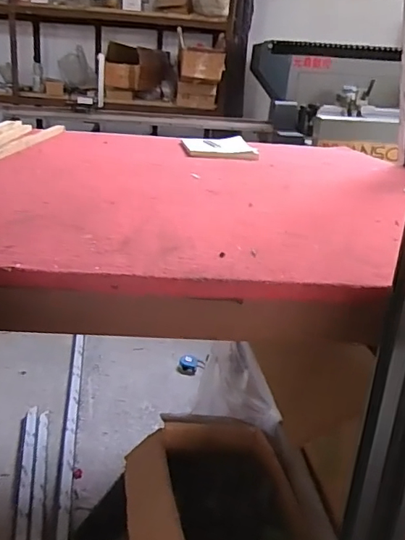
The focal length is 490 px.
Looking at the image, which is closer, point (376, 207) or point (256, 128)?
point (376, 207)

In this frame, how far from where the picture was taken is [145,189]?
3.048 feet

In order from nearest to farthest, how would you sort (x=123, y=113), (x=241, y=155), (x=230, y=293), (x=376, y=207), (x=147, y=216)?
(x=230, y=293), (x=147, y=216), (x=376, y=207), (x=241, y=155), (x=123, y=113)

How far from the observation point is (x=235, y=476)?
113.4 centimetres

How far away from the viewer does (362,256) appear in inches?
26.32

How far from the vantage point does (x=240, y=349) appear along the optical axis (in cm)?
124.4

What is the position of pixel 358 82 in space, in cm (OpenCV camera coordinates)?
(75.2, -91.0, 247.6)

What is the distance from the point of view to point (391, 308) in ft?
1.884

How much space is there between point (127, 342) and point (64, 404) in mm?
427

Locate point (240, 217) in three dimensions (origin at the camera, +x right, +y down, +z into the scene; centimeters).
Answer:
(5.8, -8.2, 78.1)

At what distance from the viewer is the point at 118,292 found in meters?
0.554

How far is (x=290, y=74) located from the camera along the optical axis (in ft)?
8.529

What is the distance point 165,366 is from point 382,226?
3.718 ft

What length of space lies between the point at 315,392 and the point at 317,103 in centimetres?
194.0

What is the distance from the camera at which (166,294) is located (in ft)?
1.843

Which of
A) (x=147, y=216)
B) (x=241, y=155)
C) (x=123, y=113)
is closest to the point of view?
(x=147, y=216)

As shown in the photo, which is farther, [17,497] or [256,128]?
[256,128]

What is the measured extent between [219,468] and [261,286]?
2.429 feet

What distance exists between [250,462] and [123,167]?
75.1 cm

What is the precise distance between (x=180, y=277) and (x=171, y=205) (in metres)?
0.298

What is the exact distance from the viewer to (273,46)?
259.1 cm

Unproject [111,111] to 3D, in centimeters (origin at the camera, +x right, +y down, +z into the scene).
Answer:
(-45.5, -78.6, 242.9)

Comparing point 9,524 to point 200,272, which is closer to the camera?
point 200,272
